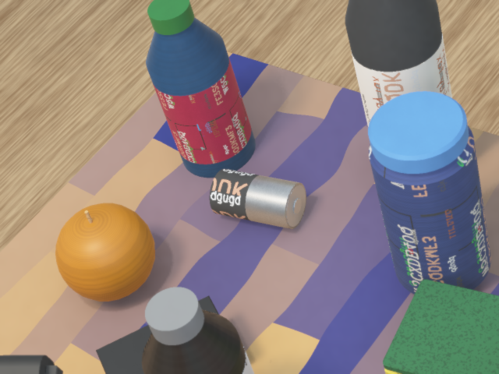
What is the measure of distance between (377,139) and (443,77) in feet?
0.368

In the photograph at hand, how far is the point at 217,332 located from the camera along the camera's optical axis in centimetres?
68.2

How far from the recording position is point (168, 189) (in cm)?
92.6

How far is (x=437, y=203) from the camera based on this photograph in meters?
0.725

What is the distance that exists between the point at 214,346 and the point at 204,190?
0.255 m

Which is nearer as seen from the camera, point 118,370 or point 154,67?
point 118,370

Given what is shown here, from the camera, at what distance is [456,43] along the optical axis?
75.17 inches

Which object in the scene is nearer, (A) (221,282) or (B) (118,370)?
(B) (118,370)

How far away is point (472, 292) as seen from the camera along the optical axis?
0.749 m

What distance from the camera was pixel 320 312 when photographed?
812 mm

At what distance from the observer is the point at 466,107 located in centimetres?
180.6

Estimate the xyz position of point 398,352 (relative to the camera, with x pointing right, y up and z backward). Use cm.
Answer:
(8.9, -9.8, -73.1)

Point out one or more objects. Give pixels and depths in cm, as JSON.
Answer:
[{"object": "battery", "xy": [258, 198], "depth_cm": 85.6}, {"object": "jar", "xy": [429, 190], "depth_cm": 71.6}]

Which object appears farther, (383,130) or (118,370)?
(118,370)

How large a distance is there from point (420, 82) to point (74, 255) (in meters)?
0.255

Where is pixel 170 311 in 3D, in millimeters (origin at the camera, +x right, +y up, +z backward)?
(-43, -67, -667)

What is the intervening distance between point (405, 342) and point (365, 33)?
194mm

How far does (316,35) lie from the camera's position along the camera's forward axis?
2.001 m
